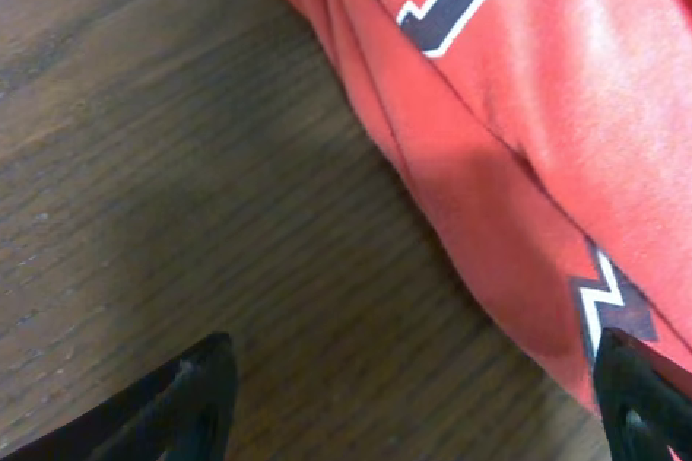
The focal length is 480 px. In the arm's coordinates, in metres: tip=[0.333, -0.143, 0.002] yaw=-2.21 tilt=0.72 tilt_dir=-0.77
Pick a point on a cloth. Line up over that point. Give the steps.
Cloth: pixel (519, 267)
Going straight down, the gripper lands at: (403, 366)
Gap right in the image ~ 0.026 m
Gap up in the image ~ 0.022 m
Image right, in the arm's axes = (cos(yaw), sin(yaw)) = (cos(-2.21), sin(-2.21)) = (-0.597, -0.803)
Image up, in the arm's axes = (-sin(yaw), cos(yaw)) = (0.803, -0.597)
Move = gap right * image right + gap up * image up = 0.026 * (-0.597, -0.803) + 0.022 * (0.803, -0.597) = (0.002, -0.034) m
Goal = tip + move = (0.333, -0.143) + (0.002, -0.034) = (0.335, -0.177) m
Distance to move = sqrt(0.002**2 + (-0.034)**2) = 0.034 m
Already lined up (within 0.02 m)? 0.034 >= 0.02, so no
